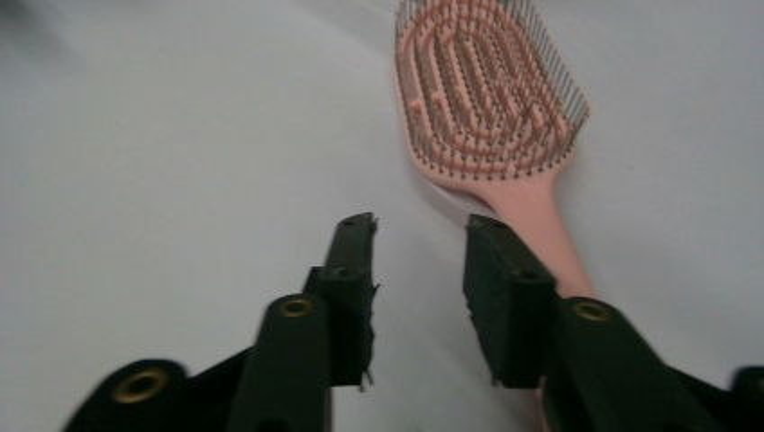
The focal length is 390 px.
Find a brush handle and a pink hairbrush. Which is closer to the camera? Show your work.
Brush handle: pixel (521, 202), depth ≈ 13.6 cm
Pink hairbrush: pixel (494, 108), depth ≈ 16.8 cm
Depths: 13.6 < 16.8
Closer: brush handle
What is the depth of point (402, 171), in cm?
17.5
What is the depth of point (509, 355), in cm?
7.4
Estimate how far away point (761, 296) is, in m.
0.133
